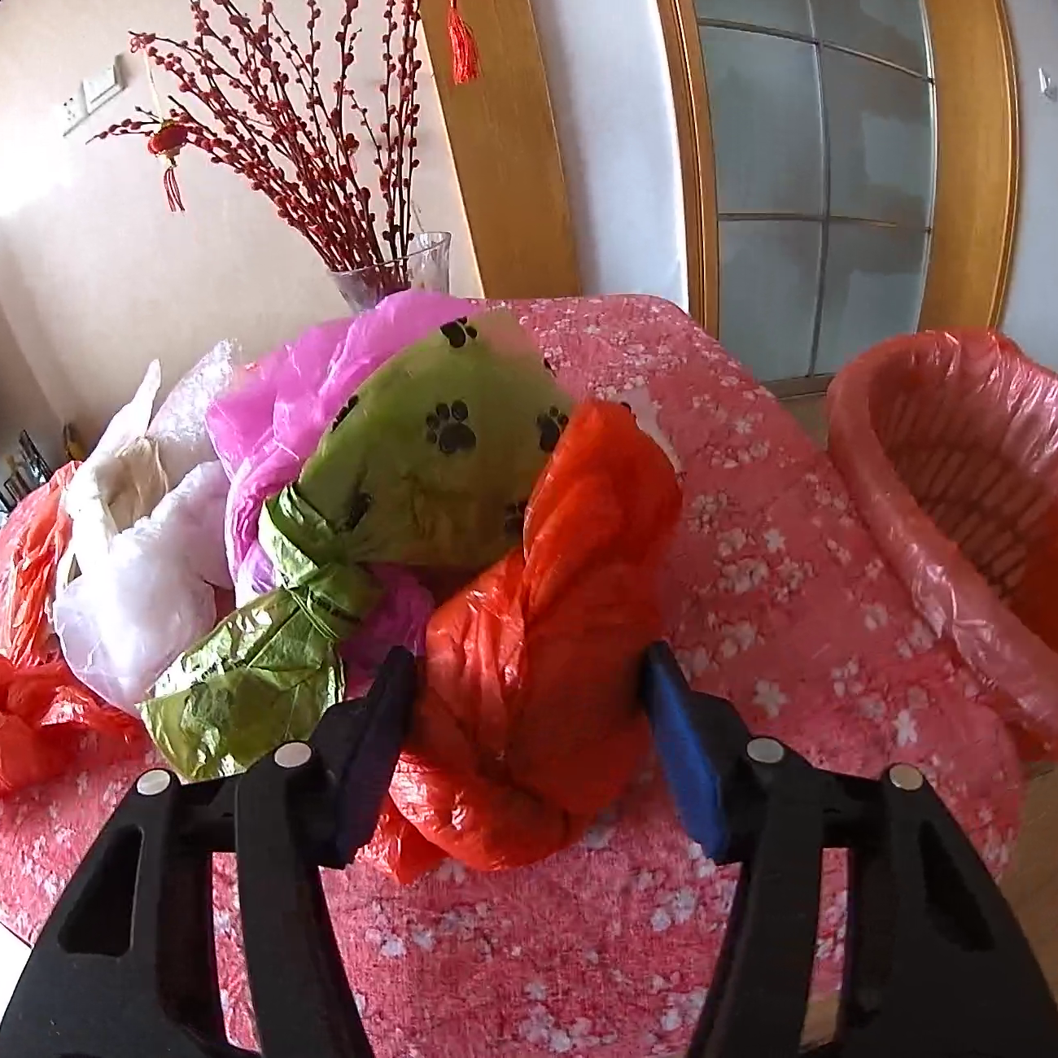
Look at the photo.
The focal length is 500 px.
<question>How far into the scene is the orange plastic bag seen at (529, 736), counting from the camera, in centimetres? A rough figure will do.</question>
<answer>Around 10 cm.</answer>
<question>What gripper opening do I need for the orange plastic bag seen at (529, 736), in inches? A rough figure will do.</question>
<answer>Around 2 in.</answer>
